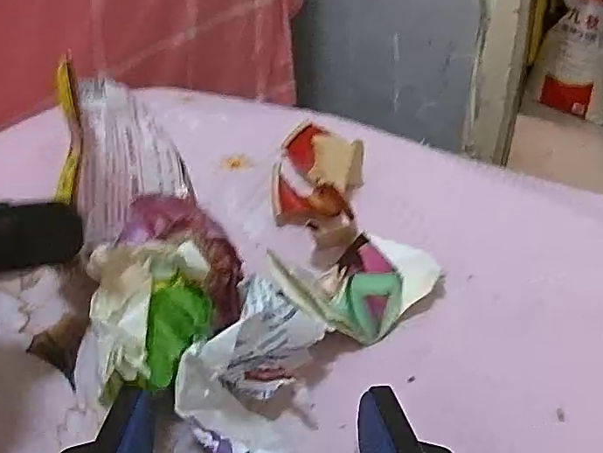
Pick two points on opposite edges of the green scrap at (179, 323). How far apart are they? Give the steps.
Real span ≈ 2.6 cm
Edges: (175, 380), (183, 274)
Span in pixels = √((183 - 175)² + (380 - 274)²) = 106 px
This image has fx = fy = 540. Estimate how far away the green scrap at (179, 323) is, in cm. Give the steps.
Depth = focal length × real span / span in pixels = 540 × 2.6 / 106 = 13.2 cm
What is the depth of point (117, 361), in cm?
12.7
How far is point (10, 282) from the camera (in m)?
0.180
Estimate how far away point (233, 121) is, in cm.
26.1
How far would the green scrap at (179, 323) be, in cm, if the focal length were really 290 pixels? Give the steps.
Depth = focal length × real span / span in pixels = 290 × 2.6 / 106 = 7.1 cm
